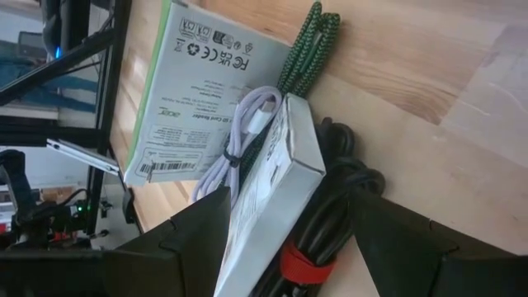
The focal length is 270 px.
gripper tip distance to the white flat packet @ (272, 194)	1.0 cm
